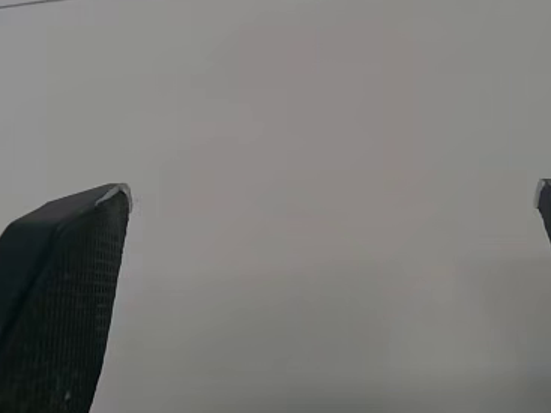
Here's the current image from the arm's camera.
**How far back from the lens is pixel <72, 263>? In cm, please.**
7.7 centimeters.

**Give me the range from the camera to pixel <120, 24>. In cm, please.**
24.1 centimeters.

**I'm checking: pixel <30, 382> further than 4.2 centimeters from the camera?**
Yes.

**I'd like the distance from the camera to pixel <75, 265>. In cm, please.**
7.8 centimeters.

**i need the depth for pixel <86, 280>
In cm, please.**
8.1 centimeters.

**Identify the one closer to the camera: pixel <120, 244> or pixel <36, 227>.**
Pixel <36, 227>.

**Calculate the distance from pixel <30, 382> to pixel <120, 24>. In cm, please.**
20.2 centimeters.

